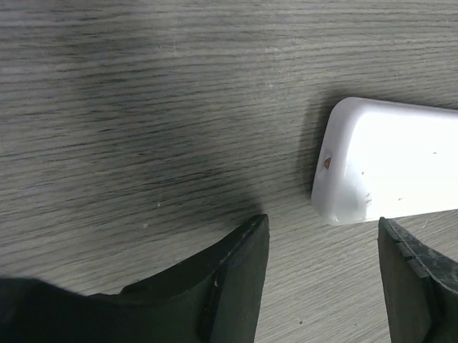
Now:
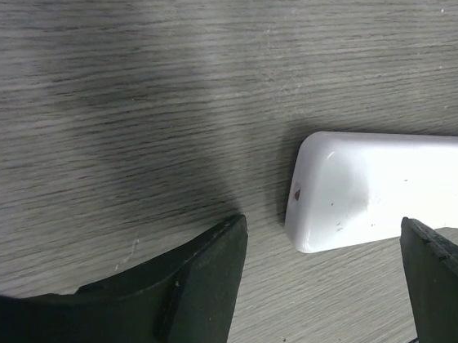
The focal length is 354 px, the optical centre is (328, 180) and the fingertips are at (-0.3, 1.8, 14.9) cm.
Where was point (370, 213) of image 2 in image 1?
[398, 186]
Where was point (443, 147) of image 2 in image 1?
out of view
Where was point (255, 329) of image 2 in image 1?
[272, 309]
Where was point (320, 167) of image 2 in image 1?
[350, 134]
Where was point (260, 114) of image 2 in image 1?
[288, 74]
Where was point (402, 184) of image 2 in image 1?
[431, 156]
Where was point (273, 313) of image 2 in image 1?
[291, 292]
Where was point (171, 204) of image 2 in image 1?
[195, 166]
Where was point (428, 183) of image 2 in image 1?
[454, 157]
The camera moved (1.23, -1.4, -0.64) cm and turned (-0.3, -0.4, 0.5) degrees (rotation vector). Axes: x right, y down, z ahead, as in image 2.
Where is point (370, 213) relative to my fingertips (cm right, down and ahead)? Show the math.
Same point in image 1: (398, 186)
Lens distortion: small
Without the rotation = (398, 186) rotated by (0.3, 0.4, -0.5) degrees = (401, 184)
Parallax in x = 401 - 370 = 31 px
Pixels from centre = 401 - 328 = 73 px
Depth = (focal length * move right - pixels from centre * move ahead) / parallax = (354 * 1.23 - 73 * (-0.64)) / 31 = (435.42 - (-46.72)) / 31 = 482.14 / 31 = 15.6 cm
Right of the camera = (x - centre x) * depth / focal length = (370 - 328) * 15.6 / 354 = 1.9 cm
Down from the camera = (y - centre y) * depth / focal length = (213 - 180) * 15.6 / 354 = 1.5 cm
From the fingertips = (right, down, depth) - fingertips = (1.9, 1.5, 15.6) - (-0.3, 1.8, 14.9) = (2.2, -0.3, 0.7) cm
Between the fingers? maybe
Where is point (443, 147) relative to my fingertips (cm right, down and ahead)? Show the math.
Same point in image 1: out of view, so can't triangulate
Depth by eye ≈ 17.4 cm
Right of the camera = (x - centre x) * depth / focal length = (443 - 328) * 17.4 / 354 = 5.7 cm
Down from the camera = (y - centre y) * depth / focal length = (147 - 180) * 17.4 / 354 = -1.6 cm
From the fingertips = (right, down, depth) - fingertips = (5.7, -1.6, 17.4) - (-0.3, 1.8, 14.9) = (6.0, -3.4, 2.5) cm
Between the fingers? no
